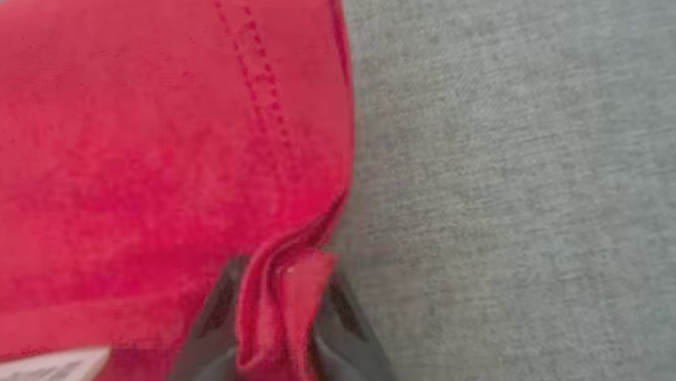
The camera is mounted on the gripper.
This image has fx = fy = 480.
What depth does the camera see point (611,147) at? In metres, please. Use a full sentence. The z-distance from the camera to point (611,147) is 0.099 m.
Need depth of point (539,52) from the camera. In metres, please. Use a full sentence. The depth of point (539,52) is 0.106 m.
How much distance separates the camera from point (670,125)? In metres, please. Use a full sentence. The range from the camera to point (670,125) is 0.100 m.
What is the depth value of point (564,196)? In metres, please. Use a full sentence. Point (564,196) is at a depth of 0.097 m.
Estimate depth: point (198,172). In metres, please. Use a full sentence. In this image, the depth of point (198,172) is roughly 0.100 m.
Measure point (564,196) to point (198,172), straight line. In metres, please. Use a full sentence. The distance of point (564,196) from point (198,172) is about 0.073 m.
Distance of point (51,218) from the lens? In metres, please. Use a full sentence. The distance from the camera to point (51,218) comes out to 0.099 m.
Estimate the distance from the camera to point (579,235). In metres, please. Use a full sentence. From the viewpoint of this photo, point (579,235) is 0.095 m away.
